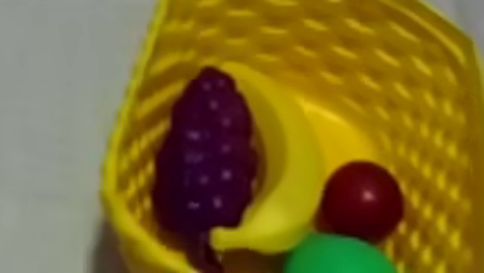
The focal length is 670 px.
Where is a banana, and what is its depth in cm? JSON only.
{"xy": [272, 228], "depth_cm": 34.1}
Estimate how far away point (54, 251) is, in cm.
34.7
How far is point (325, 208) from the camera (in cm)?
36.5
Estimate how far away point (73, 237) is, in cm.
35.3
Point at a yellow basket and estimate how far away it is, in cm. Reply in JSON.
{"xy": [277, 11], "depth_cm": 38.1}
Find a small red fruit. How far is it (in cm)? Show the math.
Pixel: (362, 209)
Opposite edges: (326, 190), (402, 211)
Span in the image = sqrt((402 - 326)**2 + (211 - 190)**2) = 79 px
Physical span ~ 4.4 cm
Distance from the camera = focal length * physical span / span in the image = 670 * 4.4 / 79 = 37.3 cm
